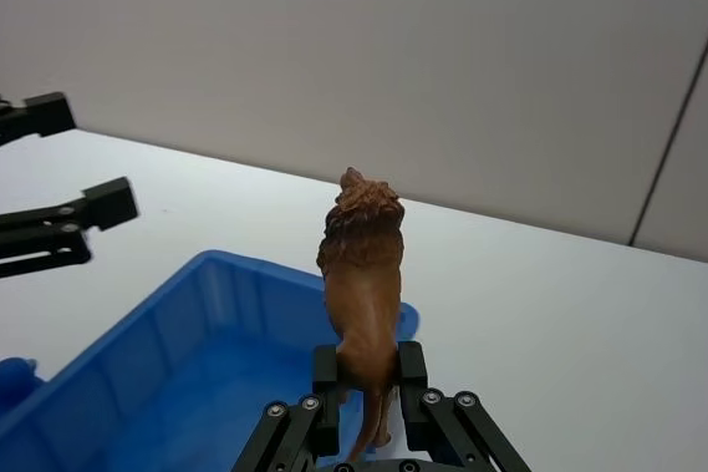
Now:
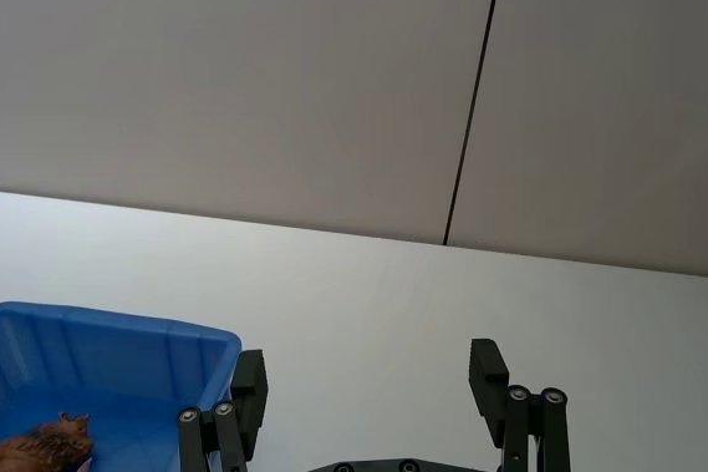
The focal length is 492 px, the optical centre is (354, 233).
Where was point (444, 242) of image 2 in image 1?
[631, 241]
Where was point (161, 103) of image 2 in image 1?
[347, 80]
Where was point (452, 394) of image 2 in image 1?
[636, 408]
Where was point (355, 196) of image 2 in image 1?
[533, 183]
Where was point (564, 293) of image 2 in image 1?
out of view
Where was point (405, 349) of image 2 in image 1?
[581, 351]
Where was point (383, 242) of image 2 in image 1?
[560, 234]
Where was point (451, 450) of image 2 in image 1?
[633, 469]
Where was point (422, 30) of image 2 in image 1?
[639, 0]
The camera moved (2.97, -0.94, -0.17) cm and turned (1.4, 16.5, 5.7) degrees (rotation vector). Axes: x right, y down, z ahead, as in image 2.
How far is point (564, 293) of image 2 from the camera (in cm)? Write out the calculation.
Match in image 1: out of view, so can't triangulate
Depth by eye ≈ 53.1 cm
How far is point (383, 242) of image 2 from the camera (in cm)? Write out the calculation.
Match in image 1: (560, 234)
Lens distortion: small
With the camera's turn undone = (560, 234) rotated by (-1.4, -16.5, -5.7) degrees = (408, 233)
Parallax in x = 408 − 383 = 25 px
Pixels from centre = 408 − 354 = 54 px
Depth = (focal length × move right − pixels from centre × move ahead) / parallax = (492 × 2.97 − 54 × (-0.17)) / 25 = (1461.24 − (-9.18)) / 25 = 1470.42 / 25 = 58.8 cm
